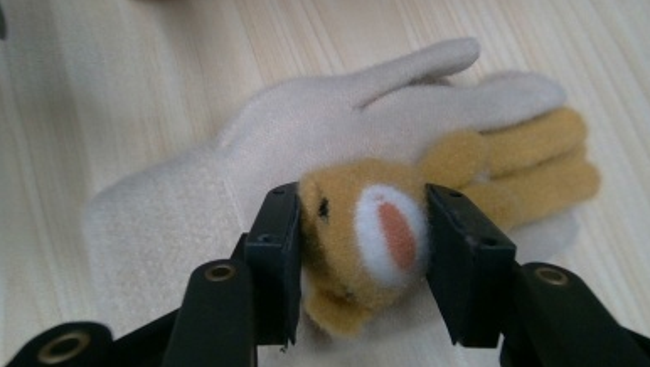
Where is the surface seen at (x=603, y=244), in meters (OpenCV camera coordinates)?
(0.126, 0.028, 0.164)

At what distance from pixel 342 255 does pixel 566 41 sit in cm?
18.9

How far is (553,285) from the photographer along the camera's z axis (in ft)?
0.202

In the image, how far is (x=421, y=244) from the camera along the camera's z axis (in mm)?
77

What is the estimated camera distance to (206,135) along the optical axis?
0.161 m

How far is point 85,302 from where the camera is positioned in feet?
0.465

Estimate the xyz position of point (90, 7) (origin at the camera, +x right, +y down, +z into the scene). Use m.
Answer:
(-0.110, -0.083, 0.171)

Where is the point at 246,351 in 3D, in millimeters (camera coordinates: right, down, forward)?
(-10, 22, 49)

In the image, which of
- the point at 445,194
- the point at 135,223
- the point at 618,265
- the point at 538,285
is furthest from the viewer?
the point at 618,265

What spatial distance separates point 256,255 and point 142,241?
0.051 m

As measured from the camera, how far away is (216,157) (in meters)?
0.102

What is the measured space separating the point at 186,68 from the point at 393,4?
10.6cm

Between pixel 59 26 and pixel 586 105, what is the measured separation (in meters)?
0.255

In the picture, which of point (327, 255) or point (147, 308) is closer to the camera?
point (327, 255)

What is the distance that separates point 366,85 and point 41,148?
0.462ft

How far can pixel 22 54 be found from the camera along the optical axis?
0.164 meters

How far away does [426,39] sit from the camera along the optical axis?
181 mm

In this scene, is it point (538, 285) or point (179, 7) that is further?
point (179, 7)

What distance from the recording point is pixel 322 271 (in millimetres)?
80

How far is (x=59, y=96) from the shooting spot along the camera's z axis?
16.1 centimetres

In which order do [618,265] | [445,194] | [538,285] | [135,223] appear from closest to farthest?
[538,285] < [445,194] < [135,223] < [618,265]

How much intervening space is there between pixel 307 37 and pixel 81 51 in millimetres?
103

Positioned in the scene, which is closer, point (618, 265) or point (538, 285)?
point (538, 285)
